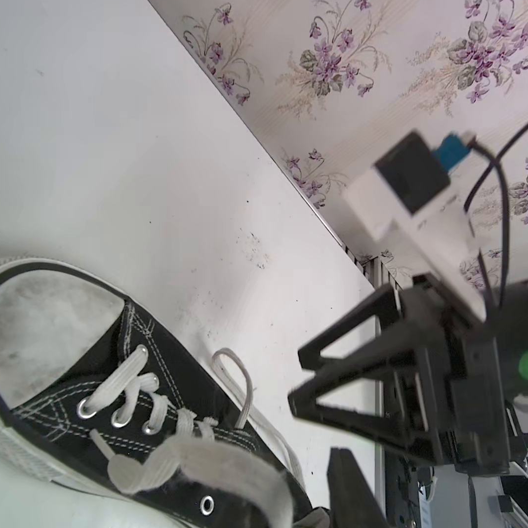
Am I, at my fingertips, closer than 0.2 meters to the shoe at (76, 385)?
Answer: yes
